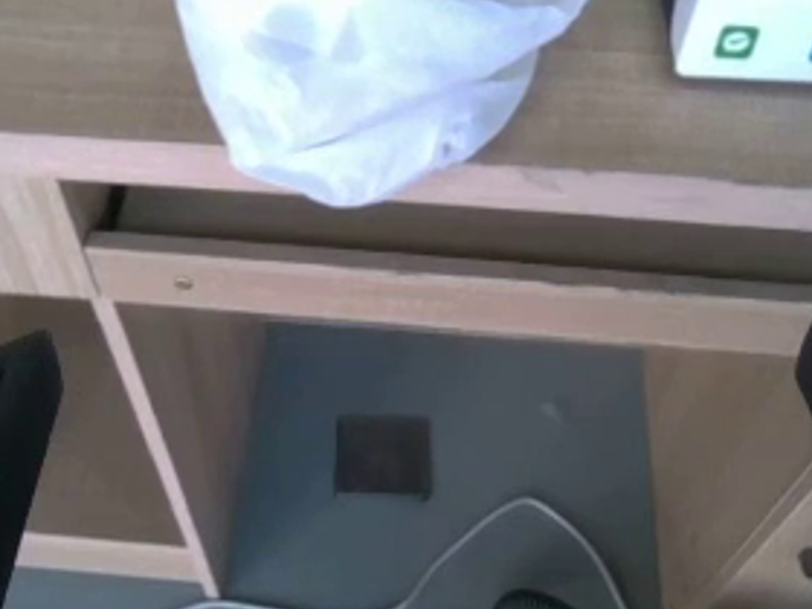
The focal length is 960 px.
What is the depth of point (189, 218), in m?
0.57
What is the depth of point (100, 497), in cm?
101.2
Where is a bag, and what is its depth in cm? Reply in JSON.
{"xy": [366, 18], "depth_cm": 37.4}
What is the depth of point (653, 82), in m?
0.48
